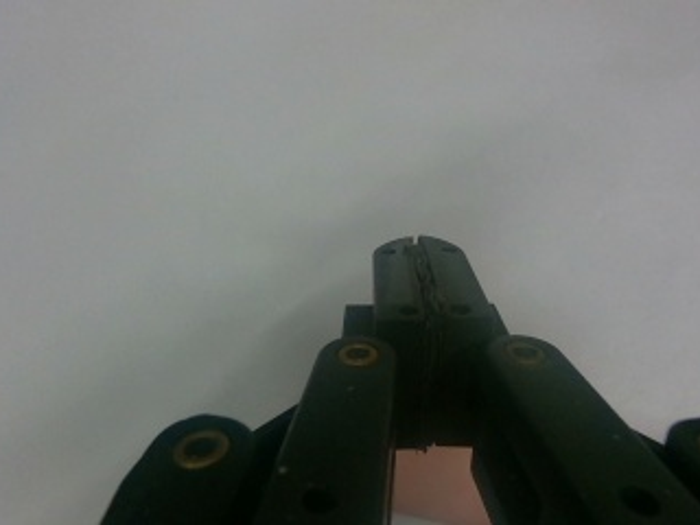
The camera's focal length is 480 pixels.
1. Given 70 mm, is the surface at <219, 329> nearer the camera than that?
no
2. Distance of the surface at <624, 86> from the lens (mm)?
about 160 mm
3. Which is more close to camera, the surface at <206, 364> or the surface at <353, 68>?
the surface at <206, 364>
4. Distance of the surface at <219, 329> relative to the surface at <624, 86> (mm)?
about 160 mm
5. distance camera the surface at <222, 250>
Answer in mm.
about 163 mm
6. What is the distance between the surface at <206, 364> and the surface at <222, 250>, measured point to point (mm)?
about 38 mm
